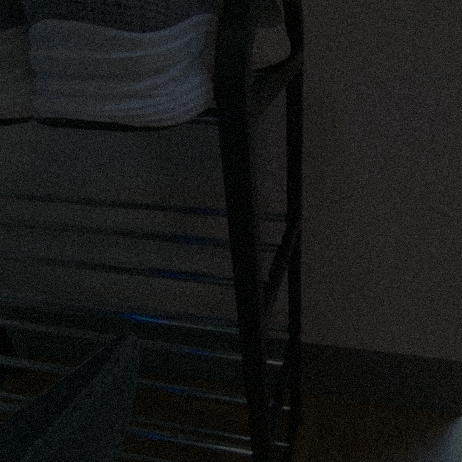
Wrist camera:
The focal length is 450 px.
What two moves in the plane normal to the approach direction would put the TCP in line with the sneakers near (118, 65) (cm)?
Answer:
Shift it 8.8 centimeters left and 3.9 centimeters up.
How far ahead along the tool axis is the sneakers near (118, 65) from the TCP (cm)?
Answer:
Roughly 15.0 centimeters ahead of the tips.
